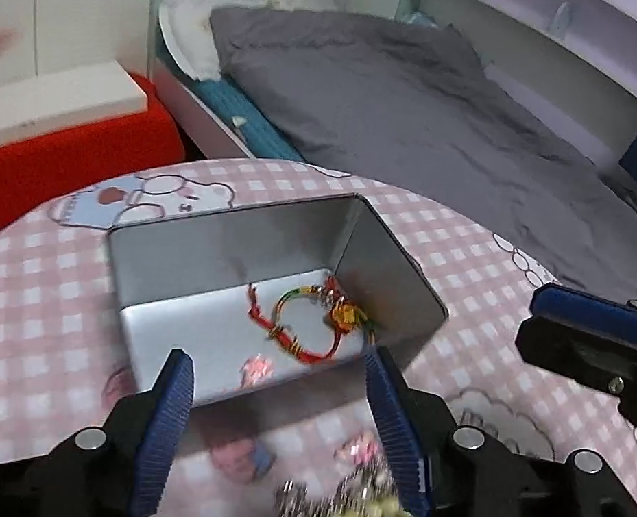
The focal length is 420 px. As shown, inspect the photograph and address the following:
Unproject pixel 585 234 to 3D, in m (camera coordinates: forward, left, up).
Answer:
(0.820, -0.606, 0.051)

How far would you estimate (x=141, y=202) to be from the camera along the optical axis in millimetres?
281

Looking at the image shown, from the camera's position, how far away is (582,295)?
0.476 feet

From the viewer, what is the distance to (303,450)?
198mm

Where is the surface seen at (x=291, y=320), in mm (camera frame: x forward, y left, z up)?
(247, 16, -36)

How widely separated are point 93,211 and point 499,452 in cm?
28.0

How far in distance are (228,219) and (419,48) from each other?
1370mm

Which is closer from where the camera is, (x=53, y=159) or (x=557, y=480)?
(x=557, y=480)

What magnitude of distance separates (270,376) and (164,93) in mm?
1194

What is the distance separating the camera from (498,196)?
2.735 ft

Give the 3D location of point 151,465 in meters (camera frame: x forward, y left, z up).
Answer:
(0.076, 0.034, -0.044)

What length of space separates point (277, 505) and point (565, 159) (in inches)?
48.02

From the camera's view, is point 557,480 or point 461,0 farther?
point 461,0

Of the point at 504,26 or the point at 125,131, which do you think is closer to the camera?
the point at 125,131

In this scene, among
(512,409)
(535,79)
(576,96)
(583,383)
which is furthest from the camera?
(535,79)

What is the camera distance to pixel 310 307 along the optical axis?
257 millimetres

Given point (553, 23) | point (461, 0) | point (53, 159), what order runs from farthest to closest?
point (461, 0) → point (553, 23) → point (53, 159)

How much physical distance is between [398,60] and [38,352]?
1298 millimetres

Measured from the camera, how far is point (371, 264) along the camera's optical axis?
0.242 m

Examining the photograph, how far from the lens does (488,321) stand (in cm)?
29.5

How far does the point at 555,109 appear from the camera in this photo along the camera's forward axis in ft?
4.508

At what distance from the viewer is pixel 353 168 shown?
791mm

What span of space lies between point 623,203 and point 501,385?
104.9 centimetres
